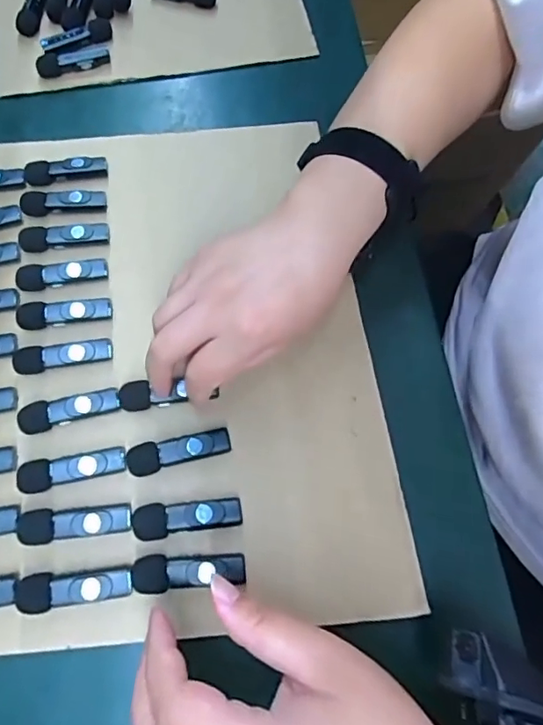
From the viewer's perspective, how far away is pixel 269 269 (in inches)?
11.70

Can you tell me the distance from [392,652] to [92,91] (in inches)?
17.71

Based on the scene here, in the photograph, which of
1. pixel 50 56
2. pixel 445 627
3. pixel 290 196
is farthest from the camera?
pixel 50 56

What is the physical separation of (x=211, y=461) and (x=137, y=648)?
0.352 feet

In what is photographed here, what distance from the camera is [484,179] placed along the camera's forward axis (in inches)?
37.01

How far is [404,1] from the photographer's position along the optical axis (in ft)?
2.74

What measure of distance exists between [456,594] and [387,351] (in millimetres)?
145

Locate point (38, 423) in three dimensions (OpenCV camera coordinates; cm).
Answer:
(-15.1, 3.7, 33.3)

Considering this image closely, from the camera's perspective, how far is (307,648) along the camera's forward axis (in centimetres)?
25.1

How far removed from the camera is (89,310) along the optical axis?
35.1 cm

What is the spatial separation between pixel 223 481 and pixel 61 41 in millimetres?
387

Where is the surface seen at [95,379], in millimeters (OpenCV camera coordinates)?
(-119, 9, 348)

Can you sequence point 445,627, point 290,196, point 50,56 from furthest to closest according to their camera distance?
point 50,56
point 445,627
point 290,196

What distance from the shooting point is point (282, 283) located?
11.64 inches

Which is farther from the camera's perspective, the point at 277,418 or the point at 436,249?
the point at 436,249

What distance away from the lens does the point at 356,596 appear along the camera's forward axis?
0.35m

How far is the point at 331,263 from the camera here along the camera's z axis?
0.995 ft

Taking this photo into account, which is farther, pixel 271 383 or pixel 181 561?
pixel 271 383

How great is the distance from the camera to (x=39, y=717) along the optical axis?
31.5 centimetres

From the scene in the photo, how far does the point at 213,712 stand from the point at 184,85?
42.2 centimetres

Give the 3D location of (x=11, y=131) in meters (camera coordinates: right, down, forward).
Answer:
(-0.216, -0.191, 0.383)

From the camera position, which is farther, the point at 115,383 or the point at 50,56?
the point at 50,56

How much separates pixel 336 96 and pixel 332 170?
16.5cm
